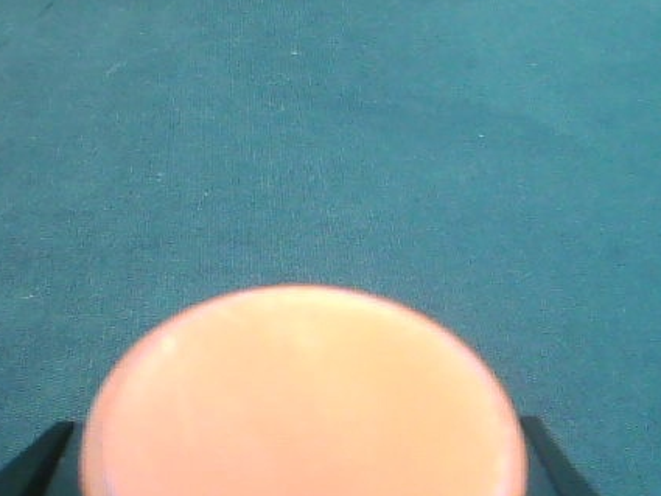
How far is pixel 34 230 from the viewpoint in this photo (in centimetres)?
48.8

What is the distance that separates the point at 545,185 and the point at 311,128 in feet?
0.553

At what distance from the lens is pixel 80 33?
64.8cm

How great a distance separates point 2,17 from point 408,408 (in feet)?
2.259

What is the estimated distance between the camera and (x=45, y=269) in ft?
1.525

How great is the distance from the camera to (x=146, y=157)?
1.774 feet

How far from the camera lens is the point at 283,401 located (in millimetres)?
82

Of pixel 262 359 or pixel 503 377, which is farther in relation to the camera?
pixel 503 377

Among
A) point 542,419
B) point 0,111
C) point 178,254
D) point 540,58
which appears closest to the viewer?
point 542,419

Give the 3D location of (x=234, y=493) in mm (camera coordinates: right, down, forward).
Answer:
(-9, 23, 72)

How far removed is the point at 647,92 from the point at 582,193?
137 mm

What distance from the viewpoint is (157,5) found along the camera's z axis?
68.2cm

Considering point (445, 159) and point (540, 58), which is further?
point (540, 58)

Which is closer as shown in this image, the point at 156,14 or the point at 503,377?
the point at 503,377

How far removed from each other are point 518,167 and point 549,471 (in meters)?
0.465

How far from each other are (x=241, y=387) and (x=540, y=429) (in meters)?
0.044

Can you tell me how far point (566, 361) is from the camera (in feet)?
1.415

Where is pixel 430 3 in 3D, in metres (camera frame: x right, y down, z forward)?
(0.088, -0.216, 0.691)

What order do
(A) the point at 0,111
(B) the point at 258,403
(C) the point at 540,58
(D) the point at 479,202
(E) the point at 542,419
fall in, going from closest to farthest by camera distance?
(B) the point at 258,403
(E) the point at 542,419
(D) the point at 479,202
(A) the point at 0,111
(C) the point at 540,58

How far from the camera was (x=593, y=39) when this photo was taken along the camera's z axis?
25.80 inches

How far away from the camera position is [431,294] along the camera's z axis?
462 mm

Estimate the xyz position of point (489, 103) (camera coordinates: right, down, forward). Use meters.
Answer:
(0.120, -0.109, 0.593)

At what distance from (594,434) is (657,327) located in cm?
8.7
